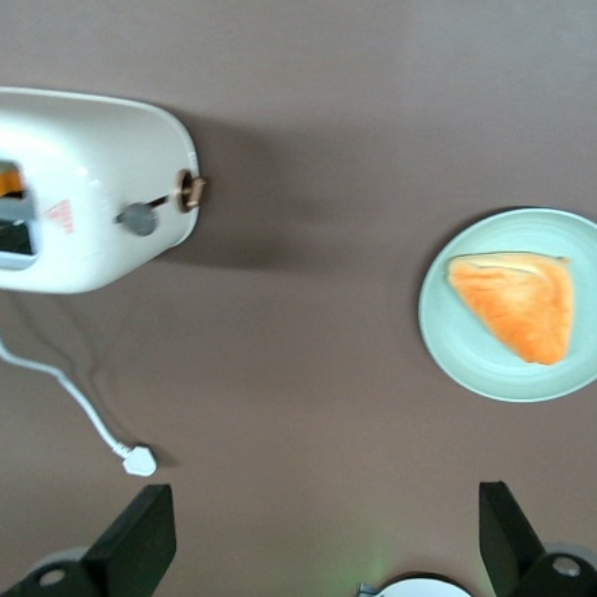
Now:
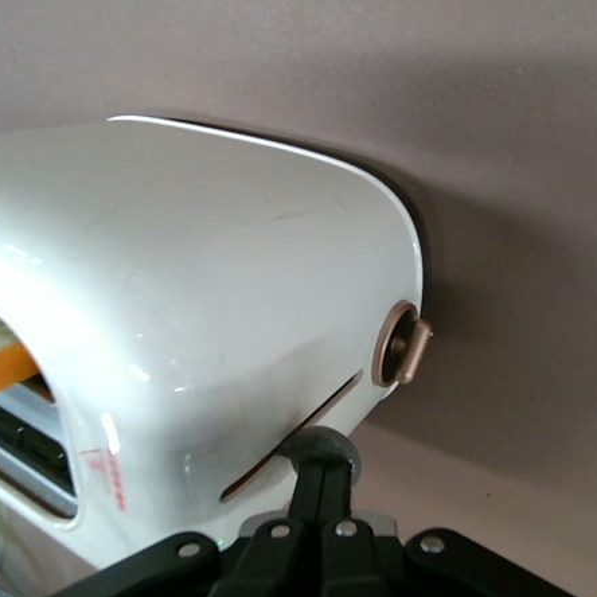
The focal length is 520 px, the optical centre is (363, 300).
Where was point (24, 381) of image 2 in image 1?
[2, 196]
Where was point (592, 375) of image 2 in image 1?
[286, 200]
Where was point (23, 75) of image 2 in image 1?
out of view
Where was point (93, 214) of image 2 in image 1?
[35, 112]
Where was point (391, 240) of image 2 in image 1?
[175, 137]
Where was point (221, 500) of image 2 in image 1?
[115, 223]
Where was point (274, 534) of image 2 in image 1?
on the gripper
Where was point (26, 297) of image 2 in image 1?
[19, 139]
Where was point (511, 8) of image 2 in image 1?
[214, 27]
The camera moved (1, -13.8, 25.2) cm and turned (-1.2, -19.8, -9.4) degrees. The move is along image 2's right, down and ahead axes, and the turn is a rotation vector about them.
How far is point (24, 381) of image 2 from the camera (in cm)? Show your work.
Match in image 1: (2, 196)
Lens distortion: small
Corrected for the turn = (2, 196) rotated by (1.2, 19.8, 9.4) degrees = (241, 164)
Disparity in x = 241 - 24 = 217 px
Pixels from centre = 241 - 363 = -122 px
Depth = (focal length * move right - pixels from centre * move ahead) / disparity = (520 * 1 - (-122) * 25.2) / 217 = (520 - (-3074.4)) / 217 = 3594.4 / 217 = 16.6 cm
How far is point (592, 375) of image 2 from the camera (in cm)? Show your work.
Match in image 1: (286, 200)
Lens distortion: small
Corrected for the turn = (286, 200) rotated by (1.2, 19.8, 9.4) degrees = (486, 191)
Disparity in y = 191 - 375 = -184 px
Pixels from centre = 191 - 300 = -109 px
Depth = (focal length * move down - pixels from centre * move ahead) / disparity = (520 * (-13.8) - (-109) * 25.2) / (-184) = (-7176 - (-2746.8)) / (-184) = -4429.2 / (-184) = 24.1 cm
